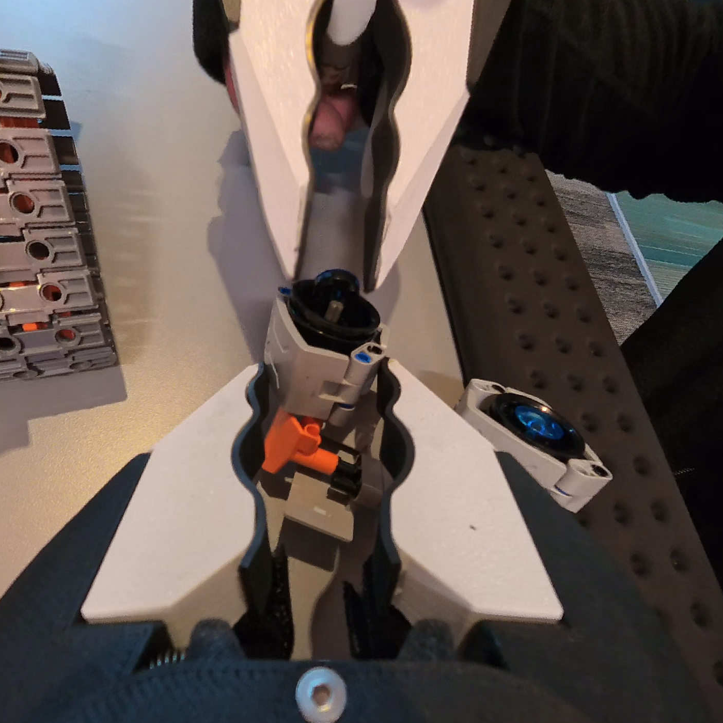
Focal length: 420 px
Compare the point at (566, 623) with the point at (638, 446): which one is closer to the camera? Tell me briefly.
=> the point at (566, 623)
Work out how far the point at (529, 468) is from the camera's viewpoint. Use inches. No need to be exact. Tell me briefly.
=> Looks like 5 in.
Work out how far the point at (347, 105) is from the camera's viewpoint. Use inches. No need to be exact. Tell me briefly.
=> I'd estimate 7 in.
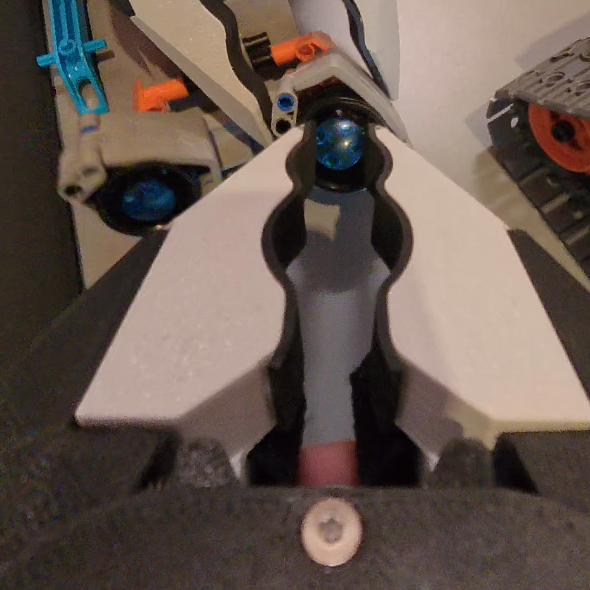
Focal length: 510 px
Compare the point at (110, 344) with the point at (82, 37): which one is closer to the camera? Tell me briefly.
=> the point at (110, 344)
Work out how far the point at (225, 137) is from the camera's viewpoint. Use inches. No need to be exact. Tell me briefly.
=> Looks like 7 in.
Work out how far the point at (356, 471) is from the camera's viewpoint. Use inches. No need to be exact. Tell me briefly.
=> I'd estimate 7 in.
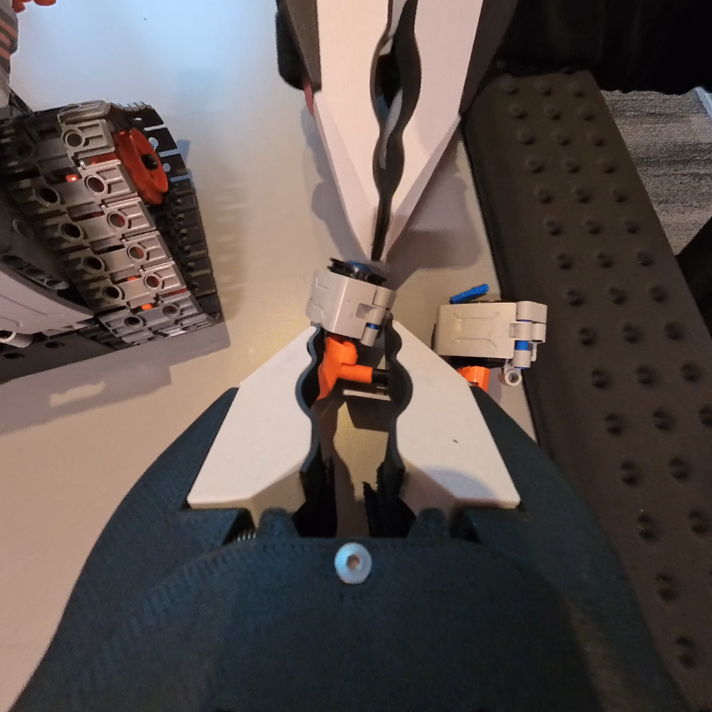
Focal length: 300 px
Compare the point at (522, 205) with the point at (617, 111): which one is closer to the camera? Tell me briefly.
=> the point at (522, 205)
Work out how far the point at (154, 332) is from the camera's viewpoint. Use inches. No need to be exact. Tell me briefly.
=> Looks like 5 in.
Work out how far the point at (253, 558) is from the camera's viewpoint. Use inches. No need to be exact. Tell me briefly.
=> I'd estimate 2 in.
